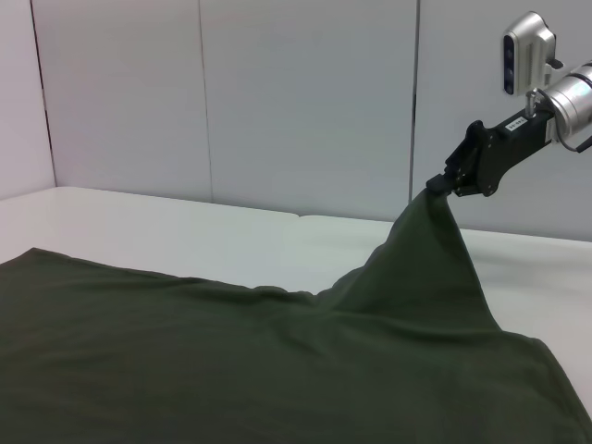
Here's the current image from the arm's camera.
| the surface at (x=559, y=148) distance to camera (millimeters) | 825 |
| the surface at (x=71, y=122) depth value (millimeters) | 1167 |
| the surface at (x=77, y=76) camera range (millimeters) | 1128 |
